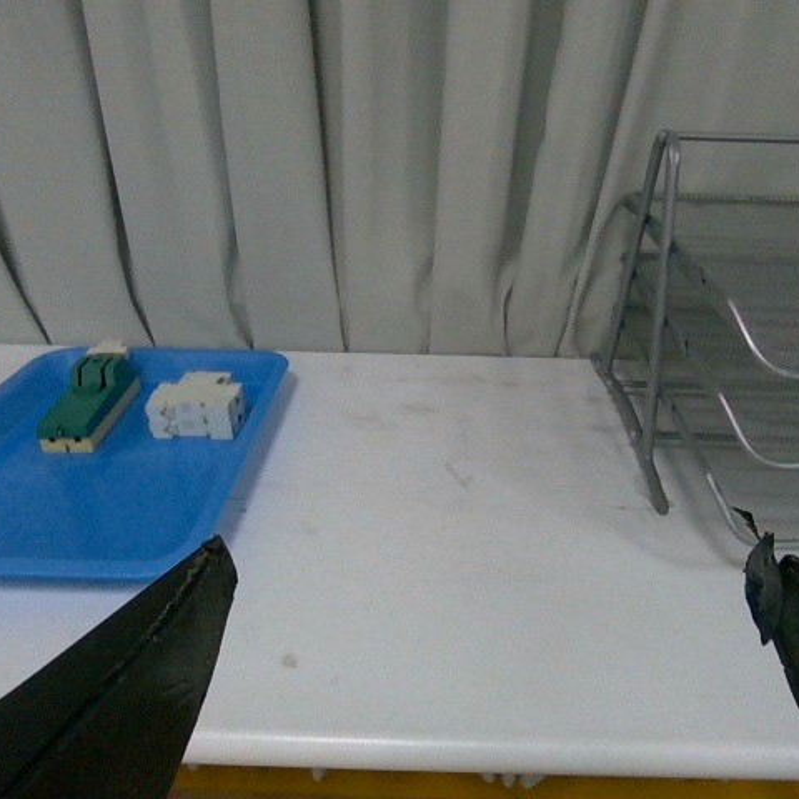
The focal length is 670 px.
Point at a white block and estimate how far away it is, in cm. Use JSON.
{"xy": [195, 408], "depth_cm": 61.5}
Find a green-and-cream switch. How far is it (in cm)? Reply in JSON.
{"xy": [85, 401], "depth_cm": 63.0}
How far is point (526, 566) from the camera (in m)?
0.471
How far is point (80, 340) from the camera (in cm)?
74.8
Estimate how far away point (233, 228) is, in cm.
67.1
